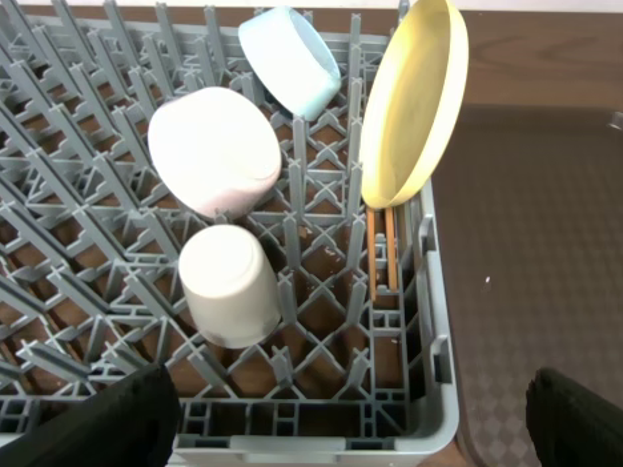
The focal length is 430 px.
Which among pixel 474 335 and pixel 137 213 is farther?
pixel 137 213

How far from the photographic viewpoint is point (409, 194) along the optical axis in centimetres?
33.6

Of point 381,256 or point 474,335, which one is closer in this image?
point 474,335

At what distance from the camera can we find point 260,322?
0.338 meters

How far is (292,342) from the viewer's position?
377 millimetres

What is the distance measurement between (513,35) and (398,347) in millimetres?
502

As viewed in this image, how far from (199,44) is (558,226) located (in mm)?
453

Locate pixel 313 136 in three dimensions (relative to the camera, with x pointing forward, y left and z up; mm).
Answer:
(497, -3, 111)

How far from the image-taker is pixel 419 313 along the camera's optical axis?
12.97 inches

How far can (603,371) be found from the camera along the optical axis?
0.356 m

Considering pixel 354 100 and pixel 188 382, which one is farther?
pixel 354 100

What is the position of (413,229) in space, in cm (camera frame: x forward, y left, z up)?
(36.6, -8.8, 0.3)

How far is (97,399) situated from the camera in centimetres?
7.7

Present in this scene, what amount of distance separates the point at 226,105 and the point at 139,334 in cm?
20.9

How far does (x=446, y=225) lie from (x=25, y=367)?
39.3 cm

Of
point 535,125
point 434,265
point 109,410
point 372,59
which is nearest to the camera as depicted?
point 109,410

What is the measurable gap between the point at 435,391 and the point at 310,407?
113mm

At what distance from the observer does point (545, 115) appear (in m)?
0.512

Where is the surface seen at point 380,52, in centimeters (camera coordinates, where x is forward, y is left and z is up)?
(55.3, -8.9, 23.4)

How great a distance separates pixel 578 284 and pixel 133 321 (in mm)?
414

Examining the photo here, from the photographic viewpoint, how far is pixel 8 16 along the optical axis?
0.554 metres

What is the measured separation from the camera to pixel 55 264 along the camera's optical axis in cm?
41.9

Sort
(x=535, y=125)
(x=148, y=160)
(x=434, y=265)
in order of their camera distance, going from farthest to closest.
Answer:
(x=535, y=125) → (x=148, y=160) → (x=434, y=265)
